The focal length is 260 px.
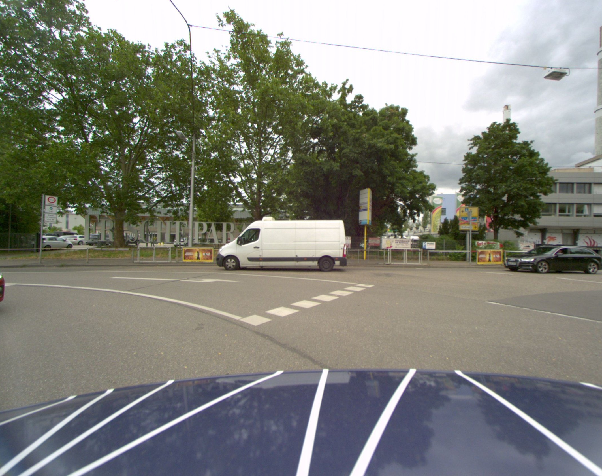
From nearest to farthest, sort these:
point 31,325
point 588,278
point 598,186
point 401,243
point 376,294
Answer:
1. point 31,325
2. point 376,294
3. point 588,278
4. point 401,243
5. point 598,186

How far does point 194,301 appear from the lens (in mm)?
6788

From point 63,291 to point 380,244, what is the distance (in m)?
16.8

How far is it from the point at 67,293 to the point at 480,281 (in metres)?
13.7

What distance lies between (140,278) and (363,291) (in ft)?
28.1

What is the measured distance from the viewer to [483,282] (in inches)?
360

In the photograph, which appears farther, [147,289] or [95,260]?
[95,260]

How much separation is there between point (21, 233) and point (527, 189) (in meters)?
51.1

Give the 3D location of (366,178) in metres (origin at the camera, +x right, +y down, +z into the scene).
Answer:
(5.70, -5.09, 21.72)

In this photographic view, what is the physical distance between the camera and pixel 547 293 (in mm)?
7391

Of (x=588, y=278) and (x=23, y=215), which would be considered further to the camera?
(x=23, y=215)

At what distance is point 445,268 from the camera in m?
14.1

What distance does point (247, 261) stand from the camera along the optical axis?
470 inches

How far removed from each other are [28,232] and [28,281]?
98.1 ft

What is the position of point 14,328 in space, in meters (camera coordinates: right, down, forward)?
(-5.04, 1.62, 5.12)

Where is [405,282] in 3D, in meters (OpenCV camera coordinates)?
(3.89, 1.65, 9.14)

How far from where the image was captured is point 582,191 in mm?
35600

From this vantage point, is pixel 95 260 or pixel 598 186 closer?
pixel 95 260

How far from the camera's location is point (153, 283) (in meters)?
9.36

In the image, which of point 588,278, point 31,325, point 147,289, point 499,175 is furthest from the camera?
point 499,175

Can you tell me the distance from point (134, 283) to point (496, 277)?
560 inches

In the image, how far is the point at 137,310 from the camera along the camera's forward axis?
6138 mm

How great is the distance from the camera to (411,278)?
33.4ft
